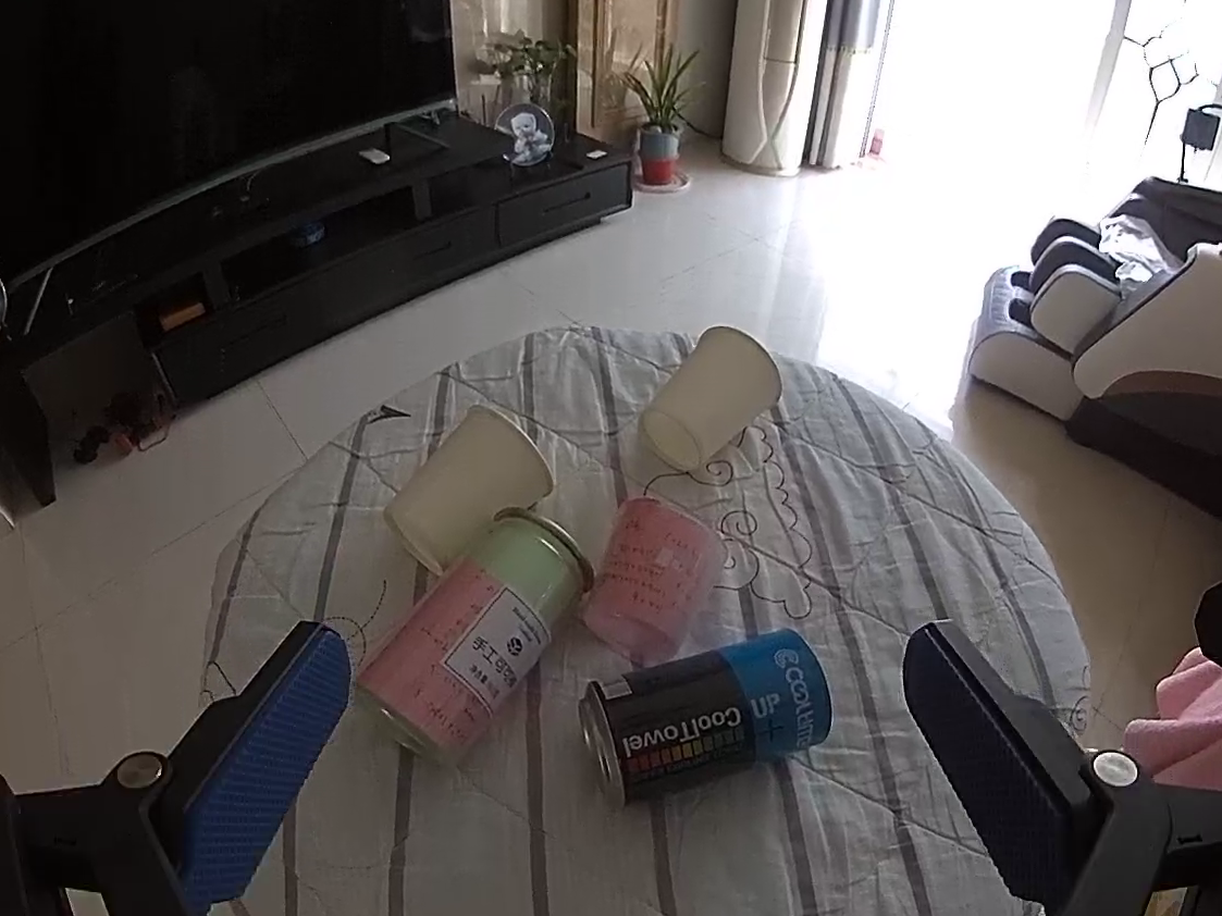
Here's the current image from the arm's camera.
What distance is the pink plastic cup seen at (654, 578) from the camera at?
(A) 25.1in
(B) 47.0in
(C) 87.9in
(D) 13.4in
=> (D) 13.4in
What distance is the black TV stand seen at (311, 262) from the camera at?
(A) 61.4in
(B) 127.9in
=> (A) 61.4in
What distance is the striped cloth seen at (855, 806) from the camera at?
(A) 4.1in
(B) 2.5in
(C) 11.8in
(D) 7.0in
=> (C) 11.8in
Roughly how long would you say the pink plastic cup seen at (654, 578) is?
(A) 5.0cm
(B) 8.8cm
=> (B) 8.8cm
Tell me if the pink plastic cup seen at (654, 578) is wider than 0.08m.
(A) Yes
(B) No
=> (B) No
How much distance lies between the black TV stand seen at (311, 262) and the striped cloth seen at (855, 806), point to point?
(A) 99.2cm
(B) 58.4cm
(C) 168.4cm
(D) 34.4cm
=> (C) 168.4cm
